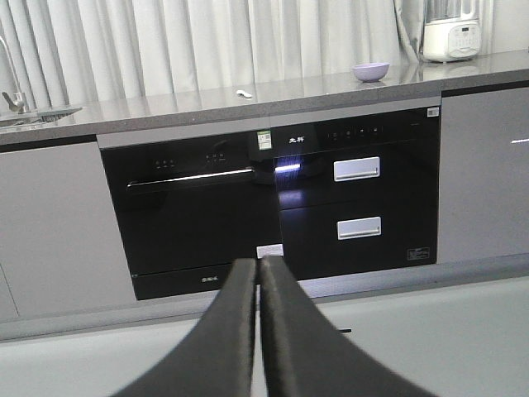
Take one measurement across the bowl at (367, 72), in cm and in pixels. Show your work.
Actual span ~ 11.7 cm
Endpoints: (353, 72), (387, 72)
Apparent span = 387 - 353 = 34 px
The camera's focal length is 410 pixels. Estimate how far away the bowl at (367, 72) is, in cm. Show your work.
Distance = focal length * actual span / apparent span = 410 * 11.7 / 34 = 141.1 cm
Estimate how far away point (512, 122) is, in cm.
143.0
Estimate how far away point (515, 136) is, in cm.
144.7
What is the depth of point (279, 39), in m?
1.943
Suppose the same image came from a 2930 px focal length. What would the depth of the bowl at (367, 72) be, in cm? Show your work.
Distance = focal length * actual span / apparent span = 2930 * 11.7 / 34 = 1008.3 cm
